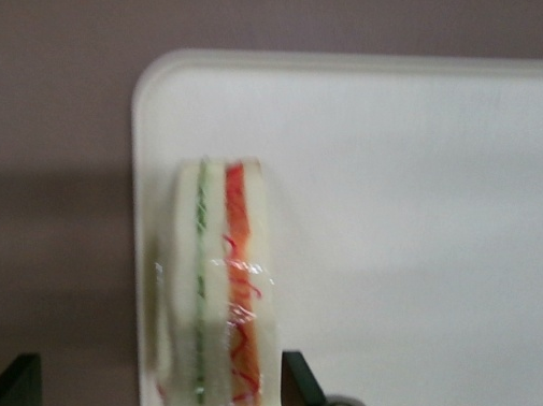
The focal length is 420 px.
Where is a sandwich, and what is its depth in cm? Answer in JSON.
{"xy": [218, 298], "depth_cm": 18.3}
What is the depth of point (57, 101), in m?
0.248
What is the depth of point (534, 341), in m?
0.300
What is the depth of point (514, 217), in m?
0.285
